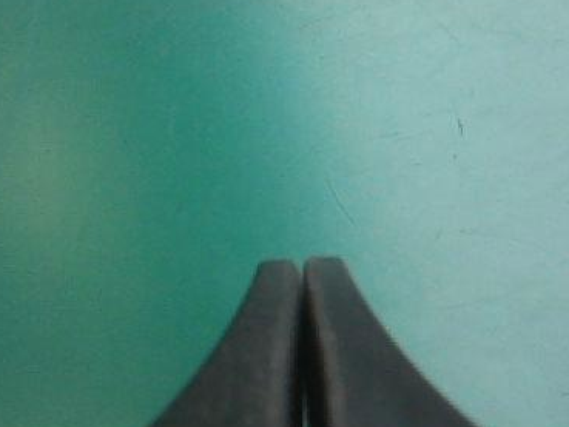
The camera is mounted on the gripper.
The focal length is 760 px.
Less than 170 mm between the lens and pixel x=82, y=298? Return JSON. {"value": false}
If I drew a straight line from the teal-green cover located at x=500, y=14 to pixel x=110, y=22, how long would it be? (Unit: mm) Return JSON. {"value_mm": 159}
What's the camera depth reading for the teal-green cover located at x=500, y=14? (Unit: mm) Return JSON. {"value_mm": 292}
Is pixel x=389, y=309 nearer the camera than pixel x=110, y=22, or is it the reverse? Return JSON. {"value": "pixel x=389, y=309"}
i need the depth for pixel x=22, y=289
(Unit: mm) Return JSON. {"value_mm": 276}
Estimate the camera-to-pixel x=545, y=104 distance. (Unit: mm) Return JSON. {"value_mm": 278}
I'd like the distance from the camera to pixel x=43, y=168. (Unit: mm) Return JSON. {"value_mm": 292}
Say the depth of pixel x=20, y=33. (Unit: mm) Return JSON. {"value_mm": 316}
